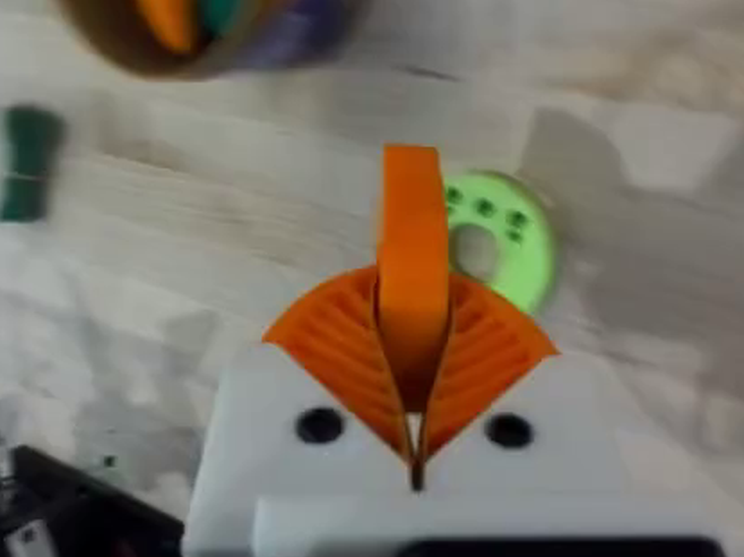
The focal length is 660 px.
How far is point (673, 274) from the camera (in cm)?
34.2
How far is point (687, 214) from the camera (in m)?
0.334
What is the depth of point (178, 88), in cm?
44.6
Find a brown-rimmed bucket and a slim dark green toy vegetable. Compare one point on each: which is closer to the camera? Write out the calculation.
Brown-rimmed bucket: at (203, 0), depth ≈ 33.5 cm
Slim dark green toy vegetable: at (24, 162), depth ≈ 49.6 cm
Depths: 33.5 < 49.6
Closer: brown-rimmed bucket
